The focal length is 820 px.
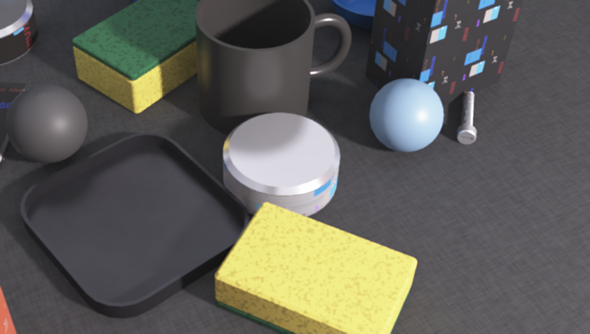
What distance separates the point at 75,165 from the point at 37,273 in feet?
0.295

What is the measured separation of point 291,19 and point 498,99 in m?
0.191

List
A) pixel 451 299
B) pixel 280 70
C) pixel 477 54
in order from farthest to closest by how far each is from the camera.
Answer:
pixel 477 54 > pixel 280 70 > pixel 451 299

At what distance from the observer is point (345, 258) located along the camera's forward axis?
531mm

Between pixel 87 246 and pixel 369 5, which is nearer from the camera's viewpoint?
pixel 87 246

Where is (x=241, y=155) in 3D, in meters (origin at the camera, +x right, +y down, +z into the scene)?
(-0.038, -0.008, 0.589)

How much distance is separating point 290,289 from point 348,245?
0.172 feet

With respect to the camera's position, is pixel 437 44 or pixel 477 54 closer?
pixel 437 44

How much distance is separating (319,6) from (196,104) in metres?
0.180

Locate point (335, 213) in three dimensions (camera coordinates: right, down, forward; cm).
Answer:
(2.9, 3.4, 60.1)

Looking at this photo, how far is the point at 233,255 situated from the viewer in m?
0.528

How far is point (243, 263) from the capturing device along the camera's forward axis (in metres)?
0.524

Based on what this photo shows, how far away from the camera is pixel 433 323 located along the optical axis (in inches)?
21.21

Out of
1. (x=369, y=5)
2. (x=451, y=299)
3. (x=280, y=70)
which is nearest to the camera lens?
(x=451, y=299)

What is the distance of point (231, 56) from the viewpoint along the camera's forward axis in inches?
23.44

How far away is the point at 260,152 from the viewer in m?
0.592

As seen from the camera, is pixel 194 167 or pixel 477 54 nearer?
pixel 194 167

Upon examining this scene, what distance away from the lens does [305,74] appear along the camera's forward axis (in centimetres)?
63.5

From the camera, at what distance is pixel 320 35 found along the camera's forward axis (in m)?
0.753

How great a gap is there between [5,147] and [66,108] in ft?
0.243

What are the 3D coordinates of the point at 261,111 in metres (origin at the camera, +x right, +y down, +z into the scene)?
(-0.026, -0.042, 0.630)

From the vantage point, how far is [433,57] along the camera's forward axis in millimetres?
638

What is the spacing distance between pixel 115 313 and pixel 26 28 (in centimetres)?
29.2
